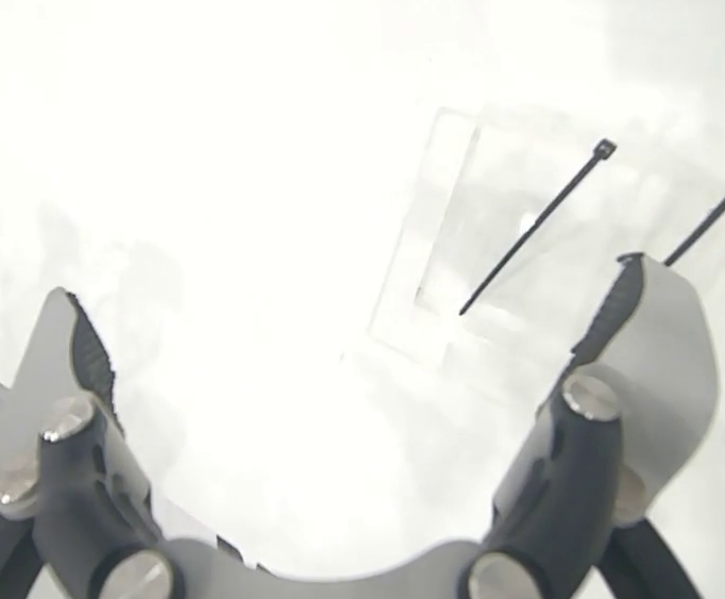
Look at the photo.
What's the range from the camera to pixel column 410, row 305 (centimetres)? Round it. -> 23
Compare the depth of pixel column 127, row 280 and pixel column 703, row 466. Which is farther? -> pixel column 127, row 280
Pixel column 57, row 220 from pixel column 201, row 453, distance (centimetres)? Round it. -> 20
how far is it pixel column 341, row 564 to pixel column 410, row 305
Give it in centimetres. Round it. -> 17
